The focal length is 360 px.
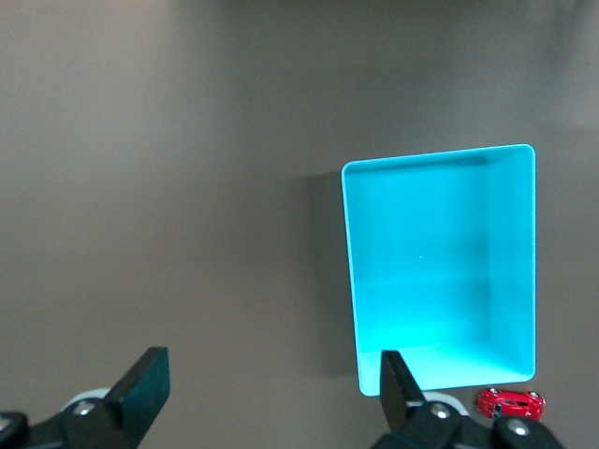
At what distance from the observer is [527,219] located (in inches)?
18.70

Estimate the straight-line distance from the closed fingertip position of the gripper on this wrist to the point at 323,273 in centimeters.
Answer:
41.3

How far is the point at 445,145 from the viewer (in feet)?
1.776

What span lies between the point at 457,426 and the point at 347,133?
483 mm

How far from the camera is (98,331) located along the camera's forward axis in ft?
1.944

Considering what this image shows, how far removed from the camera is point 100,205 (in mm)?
559

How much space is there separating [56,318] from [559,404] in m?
0.852

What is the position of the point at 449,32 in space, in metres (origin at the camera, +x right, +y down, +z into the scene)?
(0.213, -0.279, 0.516)

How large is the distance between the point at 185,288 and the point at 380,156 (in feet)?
1.208

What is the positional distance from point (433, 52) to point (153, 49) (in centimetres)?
40.8

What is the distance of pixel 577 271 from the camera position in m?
0.569

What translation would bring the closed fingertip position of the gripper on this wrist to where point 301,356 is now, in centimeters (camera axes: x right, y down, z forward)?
(1.1, 15.6, 43.3)

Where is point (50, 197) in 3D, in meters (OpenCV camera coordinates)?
(-0.392, -0.044, 0.558)

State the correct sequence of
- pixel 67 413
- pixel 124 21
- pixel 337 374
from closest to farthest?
pixel 67 413
pixel 124 21
pixel 337 374

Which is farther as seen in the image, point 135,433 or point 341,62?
point 341,62

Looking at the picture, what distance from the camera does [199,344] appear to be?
1.951ft

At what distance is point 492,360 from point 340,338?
230 mm

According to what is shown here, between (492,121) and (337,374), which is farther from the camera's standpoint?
(337,374)

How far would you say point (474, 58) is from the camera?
522 millimetres

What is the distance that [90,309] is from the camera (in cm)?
58.6

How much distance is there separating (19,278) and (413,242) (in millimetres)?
634

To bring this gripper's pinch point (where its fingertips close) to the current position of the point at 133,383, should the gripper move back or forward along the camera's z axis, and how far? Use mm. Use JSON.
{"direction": "back", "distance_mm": 44}

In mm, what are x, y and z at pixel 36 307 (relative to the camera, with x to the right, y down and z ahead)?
(-433, 133, 586)

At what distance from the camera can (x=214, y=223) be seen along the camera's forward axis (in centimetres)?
56.3

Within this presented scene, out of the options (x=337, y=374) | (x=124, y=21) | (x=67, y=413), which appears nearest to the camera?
(x=67, y=413)

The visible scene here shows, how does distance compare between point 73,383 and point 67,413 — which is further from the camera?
point 73,383

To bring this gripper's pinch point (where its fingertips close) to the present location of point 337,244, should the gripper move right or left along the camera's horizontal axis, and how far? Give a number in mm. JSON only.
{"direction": "right", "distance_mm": 66}
